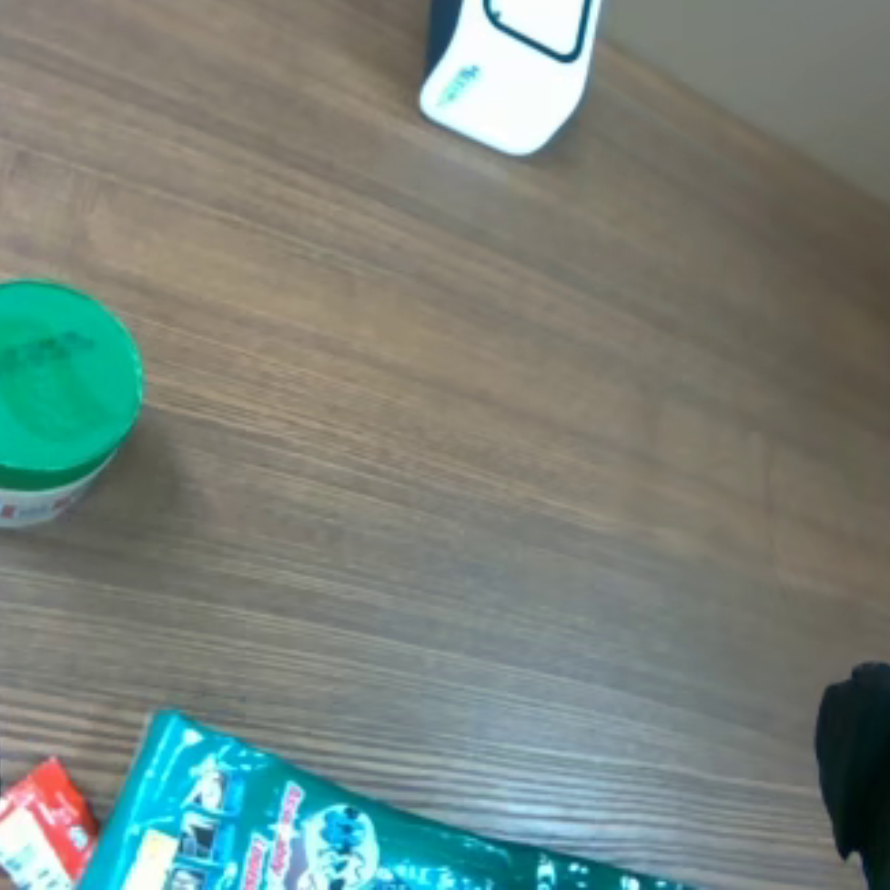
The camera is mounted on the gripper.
If this image loads line by line from the bottom up, which of the green-capped jar at (28, 399) or the green pouch at (230, 823) appears on screen first?
the green pouch
Would a small rightward step of the gripper, as seen by the wrist camera, shrink its side-to-side gap to the green-capped jar at (28, 399)?
no
Which vertical line of a 3x3 composition grid lies closer to the green pouch at (230, 823): left or right?
left
Which way, leftward or rightward in the camera's view, must the green-capped jar at (28, 399) be slid to knock into the green pouch at (230, 823)?
rightward
